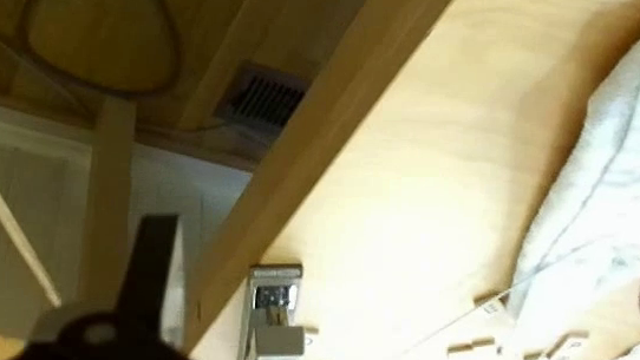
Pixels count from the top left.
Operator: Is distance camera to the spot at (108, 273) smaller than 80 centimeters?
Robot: No
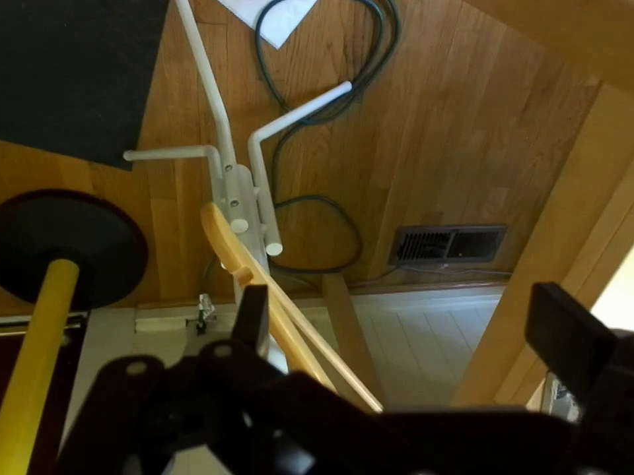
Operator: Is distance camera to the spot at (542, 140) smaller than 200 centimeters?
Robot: Yes
